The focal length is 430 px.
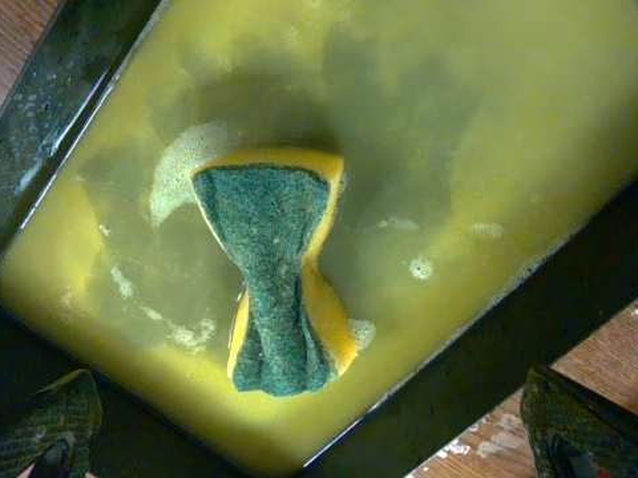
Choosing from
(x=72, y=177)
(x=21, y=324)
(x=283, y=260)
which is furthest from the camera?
(x=21, y=324)

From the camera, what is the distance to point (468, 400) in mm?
164

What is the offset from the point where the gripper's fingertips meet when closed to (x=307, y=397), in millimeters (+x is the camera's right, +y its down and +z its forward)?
(-3, 41, 108)

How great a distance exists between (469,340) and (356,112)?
0.105m

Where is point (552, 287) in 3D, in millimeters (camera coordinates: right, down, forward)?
(89, 19, 166)

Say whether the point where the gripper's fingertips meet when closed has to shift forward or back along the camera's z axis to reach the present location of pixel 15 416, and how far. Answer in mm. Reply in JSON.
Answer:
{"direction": "back", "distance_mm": 25}

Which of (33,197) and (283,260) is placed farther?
(33,197)

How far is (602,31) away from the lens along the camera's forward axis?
148mm

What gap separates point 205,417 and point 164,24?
0.173 meters

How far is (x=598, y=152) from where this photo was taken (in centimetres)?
16.2

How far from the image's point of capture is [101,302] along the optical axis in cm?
18.8

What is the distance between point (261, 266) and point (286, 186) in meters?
0.024

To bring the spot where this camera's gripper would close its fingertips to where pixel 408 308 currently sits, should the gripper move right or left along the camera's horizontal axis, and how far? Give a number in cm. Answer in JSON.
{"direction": "right", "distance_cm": 4.1}

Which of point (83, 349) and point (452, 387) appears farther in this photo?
point (83, 349)

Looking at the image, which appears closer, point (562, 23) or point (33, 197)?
point (562, 23)

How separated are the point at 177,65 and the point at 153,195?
5.1 cm

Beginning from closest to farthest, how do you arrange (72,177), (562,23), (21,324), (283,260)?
(283,260)
(562,23)
(72,177)
(21,324)

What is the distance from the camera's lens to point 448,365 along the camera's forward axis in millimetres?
183

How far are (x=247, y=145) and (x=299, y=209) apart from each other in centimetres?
5.9

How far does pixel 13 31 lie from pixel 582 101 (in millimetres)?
209

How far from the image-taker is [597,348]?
195 millimetres

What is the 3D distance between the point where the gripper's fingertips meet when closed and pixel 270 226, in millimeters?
44

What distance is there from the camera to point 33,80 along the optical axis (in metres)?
0.124

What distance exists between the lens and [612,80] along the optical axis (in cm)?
15.3

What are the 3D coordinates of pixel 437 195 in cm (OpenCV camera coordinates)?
(4.6, -1.7, 16.9)

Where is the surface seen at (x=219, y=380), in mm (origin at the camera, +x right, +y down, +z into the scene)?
(-46, 66, 201)

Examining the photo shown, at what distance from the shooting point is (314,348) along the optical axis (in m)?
0.140
